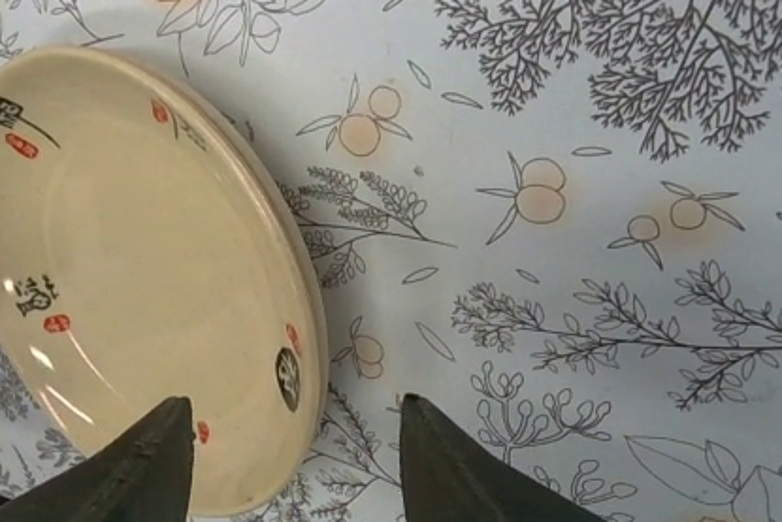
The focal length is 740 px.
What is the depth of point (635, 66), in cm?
14.4
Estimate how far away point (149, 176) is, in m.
0.22
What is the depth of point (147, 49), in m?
0.21
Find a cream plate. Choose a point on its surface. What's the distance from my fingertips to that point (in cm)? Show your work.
Where the fingertips would meet: at (295, 412), depth ≈ 14.9 cm
Cream plate: at (140, 266), depth ≈ 24.3 cm
Ahead = object depth − fingertip depth = 24.3 − 14.9 = 9.4 cm
Right of the fingertips ≈ -5.2 cm
Down from the fingertips ≈ -3.6 cm
Total distance = √(ahead² + right² + down²) = √(9.4² + (-5.2)² + (-3.6)²) = 11.3 cm
